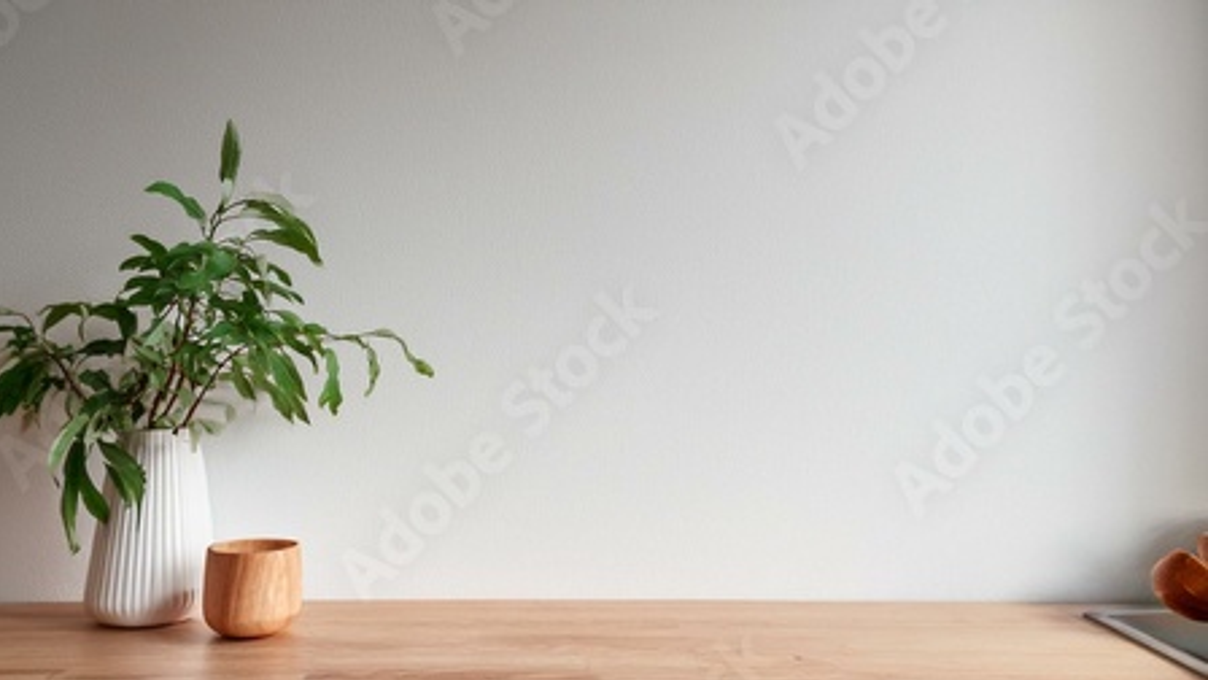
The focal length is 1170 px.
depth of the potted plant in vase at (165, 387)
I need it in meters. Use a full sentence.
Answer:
The distance between the camera and the potted plant in vase at (165, 387) comes out to 1.22 metres.
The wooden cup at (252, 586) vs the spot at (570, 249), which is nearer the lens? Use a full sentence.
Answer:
Of the wooden cup at (252, 586) and the spot at (570, 249), the camera is closer to the wooden cup at (252, 586).
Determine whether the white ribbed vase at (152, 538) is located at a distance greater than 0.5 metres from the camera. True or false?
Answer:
true
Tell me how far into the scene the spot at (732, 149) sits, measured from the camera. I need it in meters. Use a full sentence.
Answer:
The spot at (732, 149) lies at roughly 1.35 metres from the camera.
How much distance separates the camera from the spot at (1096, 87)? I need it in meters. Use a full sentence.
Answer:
The estimated depth of the spot at (1096, 87) from the camera is 1.35 metres.
